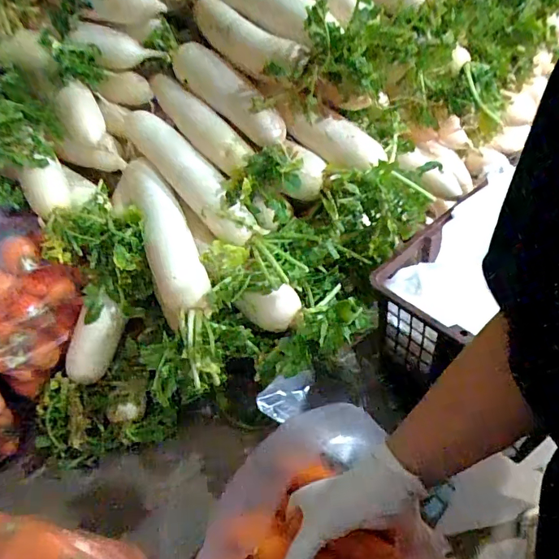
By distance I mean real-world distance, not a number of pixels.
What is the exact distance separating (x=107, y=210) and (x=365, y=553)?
0.52 metres

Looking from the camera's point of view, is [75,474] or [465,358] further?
[75,474]

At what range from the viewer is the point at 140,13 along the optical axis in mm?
662

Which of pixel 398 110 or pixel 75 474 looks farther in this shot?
pixel 398 110

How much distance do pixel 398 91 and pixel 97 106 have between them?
476mm

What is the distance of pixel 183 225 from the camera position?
2.139 feet

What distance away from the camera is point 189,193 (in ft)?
2.08

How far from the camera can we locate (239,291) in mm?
603

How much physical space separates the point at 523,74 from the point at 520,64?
0.04 meters

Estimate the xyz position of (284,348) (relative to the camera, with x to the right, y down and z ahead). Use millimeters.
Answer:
(7, 90, 597)

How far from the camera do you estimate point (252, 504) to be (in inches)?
19.13

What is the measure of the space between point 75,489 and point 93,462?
0.04m

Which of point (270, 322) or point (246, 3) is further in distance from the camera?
point (246, 3)

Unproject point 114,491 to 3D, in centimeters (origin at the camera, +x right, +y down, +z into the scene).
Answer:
(-24.1, 31.2, 66.5)

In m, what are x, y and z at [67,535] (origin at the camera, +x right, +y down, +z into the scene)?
(-0.194, 0.234, 0.414)

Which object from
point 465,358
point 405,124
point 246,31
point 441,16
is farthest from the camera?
point 405,124

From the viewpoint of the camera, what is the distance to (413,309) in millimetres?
602

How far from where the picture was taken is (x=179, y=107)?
0.67 m

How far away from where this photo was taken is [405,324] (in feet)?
2.15

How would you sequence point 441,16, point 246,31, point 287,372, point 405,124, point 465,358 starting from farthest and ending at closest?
point 405,124, point 441,16, point 246,31, point 287,372, point 465,358

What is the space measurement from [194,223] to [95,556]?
1.349 ft

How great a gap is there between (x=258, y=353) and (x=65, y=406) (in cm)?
30.3

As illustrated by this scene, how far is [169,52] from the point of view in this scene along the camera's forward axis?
0.69 metres
